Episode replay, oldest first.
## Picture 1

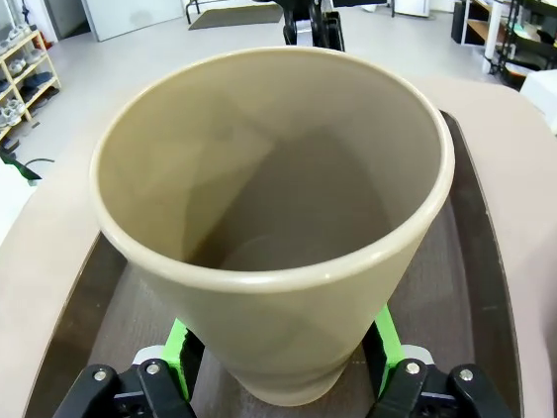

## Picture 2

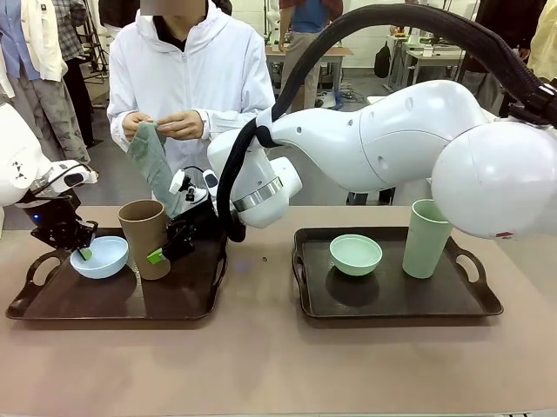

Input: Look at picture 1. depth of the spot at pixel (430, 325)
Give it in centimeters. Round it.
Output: 20
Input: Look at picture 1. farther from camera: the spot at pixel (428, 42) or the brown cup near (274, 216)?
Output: spot at pixel (428, 42)
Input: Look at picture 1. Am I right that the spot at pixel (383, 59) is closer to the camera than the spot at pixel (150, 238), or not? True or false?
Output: false
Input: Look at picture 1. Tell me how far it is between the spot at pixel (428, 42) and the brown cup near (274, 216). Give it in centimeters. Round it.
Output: 298
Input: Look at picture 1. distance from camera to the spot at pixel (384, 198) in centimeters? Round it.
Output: 11
